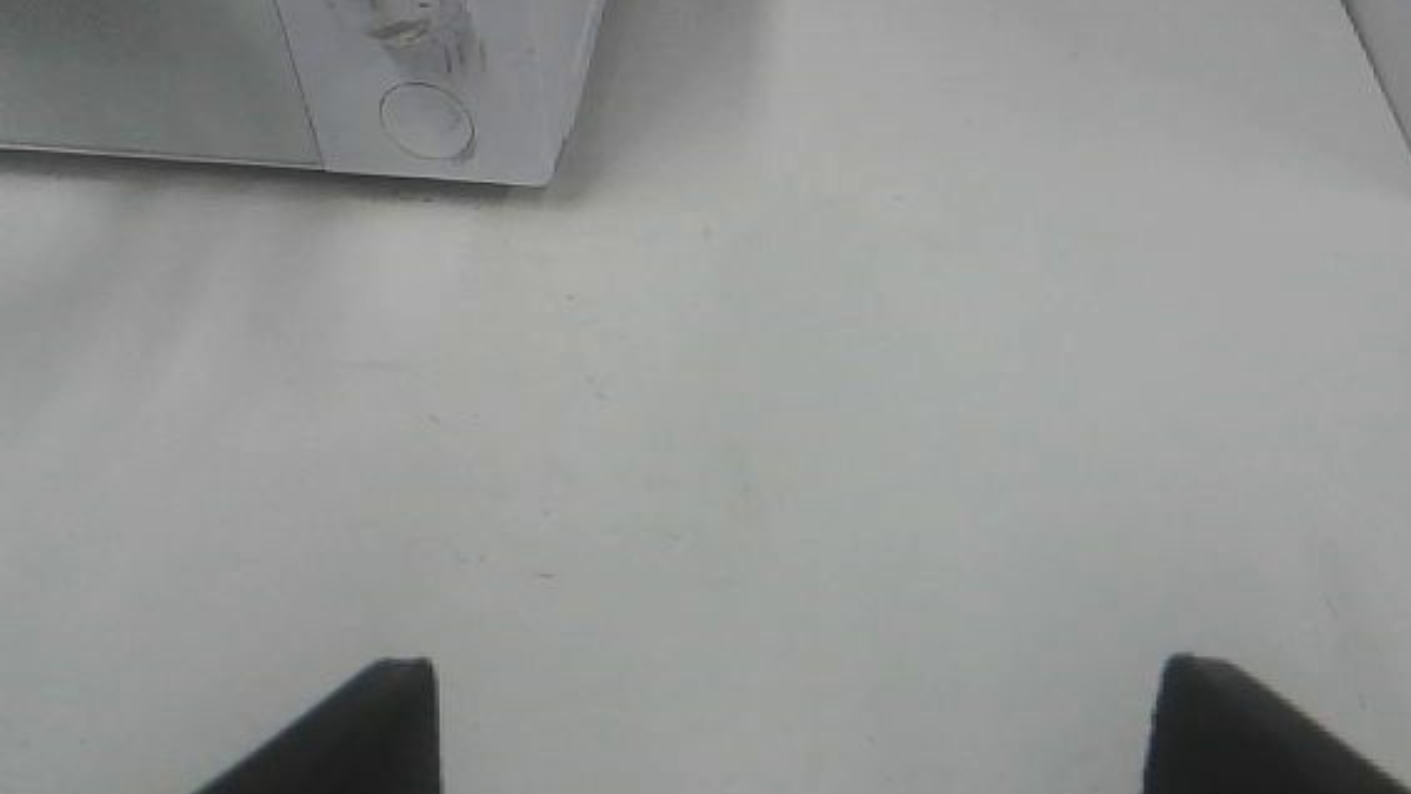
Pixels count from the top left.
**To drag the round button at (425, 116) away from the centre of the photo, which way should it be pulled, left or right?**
Left.

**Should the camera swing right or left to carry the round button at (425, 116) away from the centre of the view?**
Right.

